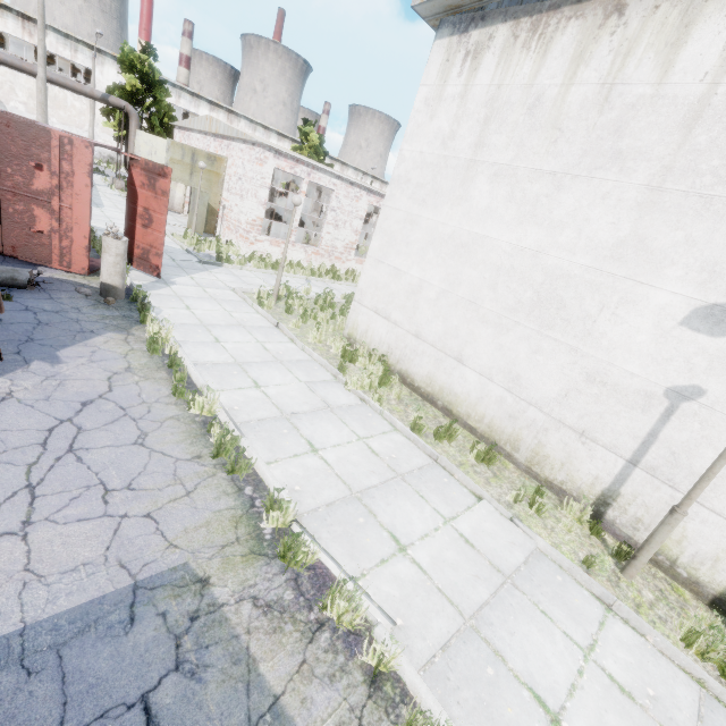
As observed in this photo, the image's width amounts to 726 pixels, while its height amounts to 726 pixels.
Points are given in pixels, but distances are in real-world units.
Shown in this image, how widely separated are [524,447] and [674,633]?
3.21m

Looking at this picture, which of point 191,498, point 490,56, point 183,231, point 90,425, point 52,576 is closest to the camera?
point 52,576

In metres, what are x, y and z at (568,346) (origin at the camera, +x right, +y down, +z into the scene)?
(3.73, -0.30, 6.57)

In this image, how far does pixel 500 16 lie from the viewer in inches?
284

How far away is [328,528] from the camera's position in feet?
14.7

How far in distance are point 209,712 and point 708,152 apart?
8.61m

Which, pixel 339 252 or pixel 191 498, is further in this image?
pixel 339 252

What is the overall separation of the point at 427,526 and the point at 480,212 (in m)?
6.27

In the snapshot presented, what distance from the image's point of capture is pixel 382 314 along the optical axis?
9.77 metres

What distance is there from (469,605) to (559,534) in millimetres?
2552

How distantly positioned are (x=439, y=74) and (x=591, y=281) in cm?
595

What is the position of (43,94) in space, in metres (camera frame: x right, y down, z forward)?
(-16.49, -13.86, 18.75)

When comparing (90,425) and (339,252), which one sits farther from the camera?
(339,252)

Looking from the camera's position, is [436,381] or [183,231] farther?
[183,231]

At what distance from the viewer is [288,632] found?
3295 mm

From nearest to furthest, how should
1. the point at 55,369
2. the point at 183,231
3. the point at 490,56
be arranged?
the point at 55,369
the point at 490,56
the point at 183,231

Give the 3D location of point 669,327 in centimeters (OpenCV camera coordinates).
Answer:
(471, -55, 557)

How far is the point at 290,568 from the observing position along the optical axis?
12.6 feet

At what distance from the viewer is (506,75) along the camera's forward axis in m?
7.19

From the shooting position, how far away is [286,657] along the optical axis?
10.2 ft

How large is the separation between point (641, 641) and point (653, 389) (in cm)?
346

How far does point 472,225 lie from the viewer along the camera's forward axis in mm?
7824

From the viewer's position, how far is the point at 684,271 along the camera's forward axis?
5422 mm
